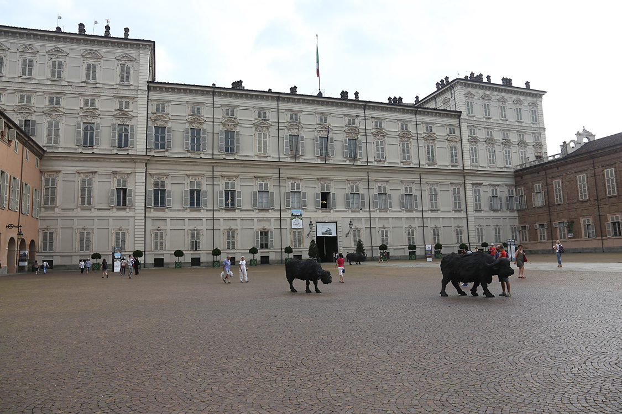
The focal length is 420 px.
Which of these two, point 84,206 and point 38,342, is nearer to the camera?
point 38,342

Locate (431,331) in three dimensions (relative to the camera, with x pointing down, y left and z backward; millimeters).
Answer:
(2488, -2405, -8398)

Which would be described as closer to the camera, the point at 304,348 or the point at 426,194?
the point at 304,348

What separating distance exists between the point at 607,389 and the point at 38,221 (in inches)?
1679

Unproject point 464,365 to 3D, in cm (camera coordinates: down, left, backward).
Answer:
(227, -220, -604)

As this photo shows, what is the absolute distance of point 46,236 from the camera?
37.6 meters

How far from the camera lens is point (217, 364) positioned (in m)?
6.34

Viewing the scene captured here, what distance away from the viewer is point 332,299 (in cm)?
1438

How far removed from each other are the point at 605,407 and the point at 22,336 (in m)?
9.92

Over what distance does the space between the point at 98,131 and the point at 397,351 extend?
40507 mm

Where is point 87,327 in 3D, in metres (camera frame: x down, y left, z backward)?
(2.73, 5.07, -9.55)

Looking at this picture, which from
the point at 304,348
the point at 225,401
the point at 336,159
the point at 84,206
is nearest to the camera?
the point at 225,401

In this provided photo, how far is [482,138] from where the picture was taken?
52.5 meters

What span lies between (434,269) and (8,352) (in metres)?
24.9

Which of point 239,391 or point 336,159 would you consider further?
point 336,159

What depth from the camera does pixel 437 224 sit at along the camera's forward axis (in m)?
49.2

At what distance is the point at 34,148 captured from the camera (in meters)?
35.8

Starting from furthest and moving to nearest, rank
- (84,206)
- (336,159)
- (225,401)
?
(336,159)
(84,206)
(225,401)

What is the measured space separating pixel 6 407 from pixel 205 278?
72.2 ft

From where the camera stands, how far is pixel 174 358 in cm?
676

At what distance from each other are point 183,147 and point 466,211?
33166 mm

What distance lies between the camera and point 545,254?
48281 millimetres

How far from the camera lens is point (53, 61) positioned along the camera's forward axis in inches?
1555
